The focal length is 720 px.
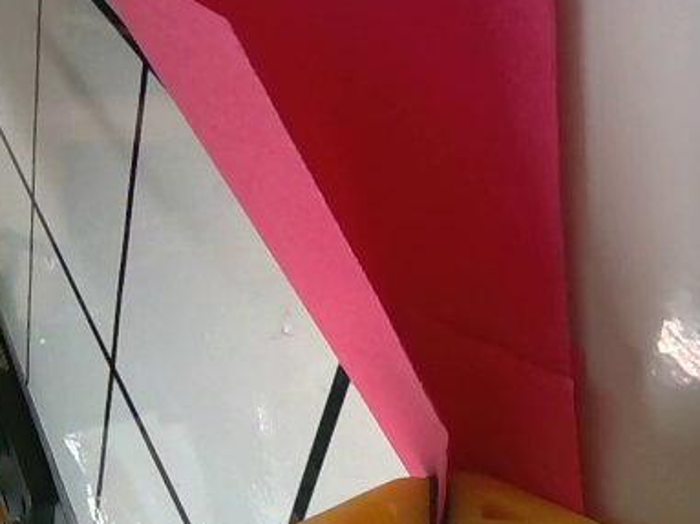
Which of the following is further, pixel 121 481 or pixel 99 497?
pixel 99 497

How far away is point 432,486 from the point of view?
0.282 ft

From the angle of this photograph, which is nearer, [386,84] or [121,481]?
[386,84]

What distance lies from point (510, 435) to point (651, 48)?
0.151 feet

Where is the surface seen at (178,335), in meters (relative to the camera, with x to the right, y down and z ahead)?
(-0.042, 0.018, 0.182)

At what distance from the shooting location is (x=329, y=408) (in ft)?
0.412

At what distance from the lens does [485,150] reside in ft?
0.264

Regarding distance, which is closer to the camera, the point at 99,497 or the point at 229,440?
the point at 229,440

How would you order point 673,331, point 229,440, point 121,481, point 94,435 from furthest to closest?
point 94,435
point 121,481
point 229,440
point 673,331

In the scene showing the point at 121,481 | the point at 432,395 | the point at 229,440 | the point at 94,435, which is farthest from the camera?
the point at 94,435

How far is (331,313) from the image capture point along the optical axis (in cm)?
11.1

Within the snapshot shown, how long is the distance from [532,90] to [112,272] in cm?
17.0

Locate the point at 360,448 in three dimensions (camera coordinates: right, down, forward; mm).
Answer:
(2, 30, 119)

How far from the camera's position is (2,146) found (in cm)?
33.5

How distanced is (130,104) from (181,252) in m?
0.046

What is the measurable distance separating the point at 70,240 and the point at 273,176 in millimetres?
172

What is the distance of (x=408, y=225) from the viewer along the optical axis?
0.288 ft

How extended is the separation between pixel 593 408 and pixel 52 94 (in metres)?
0.231

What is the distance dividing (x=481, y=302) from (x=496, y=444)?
0.018 metres

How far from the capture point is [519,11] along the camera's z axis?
2.97 inches

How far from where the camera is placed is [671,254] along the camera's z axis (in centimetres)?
6.8

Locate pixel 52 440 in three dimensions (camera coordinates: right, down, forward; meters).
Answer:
(-0.127, 0.077, 0.323)

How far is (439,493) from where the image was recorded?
82mm
